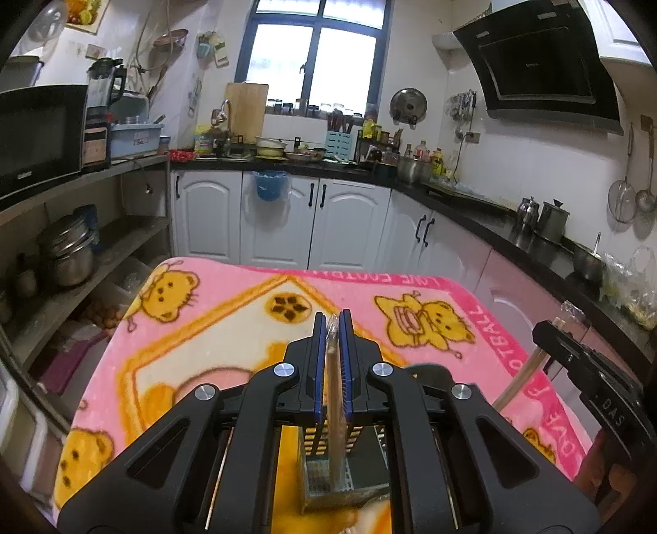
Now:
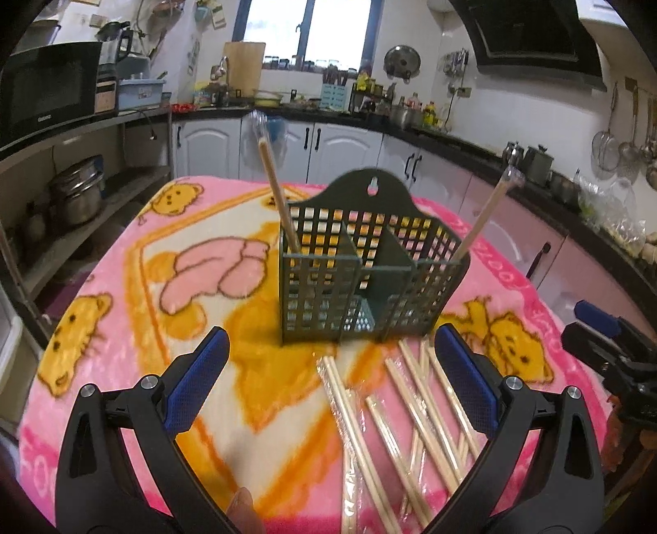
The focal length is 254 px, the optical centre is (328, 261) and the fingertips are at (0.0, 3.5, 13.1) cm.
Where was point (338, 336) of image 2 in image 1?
[359, 502]
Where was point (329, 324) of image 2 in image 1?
[351, 495]
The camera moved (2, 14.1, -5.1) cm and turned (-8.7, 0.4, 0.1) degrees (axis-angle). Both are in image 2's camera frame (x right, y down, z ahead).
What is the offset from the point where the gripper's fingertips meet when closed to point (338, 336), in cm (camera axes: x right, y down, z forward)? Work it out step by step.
Same point in image 1: (359, 502)
Lens distortion: too large to triangulate
Estimated depth ≈ 25.2 cm
Right of the camera ≈ 1.0 cm
Down from the camera ≈ 7.7 cm
From the fingertips = (right, down, depth) - fingertips = (1.0, 7.7, 25.2) - (0.0, 3.5, 13.1) = (1.0, 4.2, 12.1) cm
Would the fingertips close on that exact spot? no
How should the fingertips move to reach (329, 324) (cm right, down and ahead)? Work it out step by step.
Same point in image 1: (351, 495)
Lens distortion: too large to triangulate
Estimated depth ≈ 24.1 cm
Right of the camera = (x - centre x) · depth / focal length = (329 - 328) · 24.1 / 254 = 0.1 cm
Down from the camera = (y - centre y) · depth / focal length = (324 - 261) · 24.1 / 254 = 6.0 cm
From the fingertips = (right, down, depth) - fingertips = (0.1, 6.0, 24.1) - (0.0, 3.5, 13.1) = (0.1, 2.5, 11.0) cm
Would the fingertips close on that exact spot? no
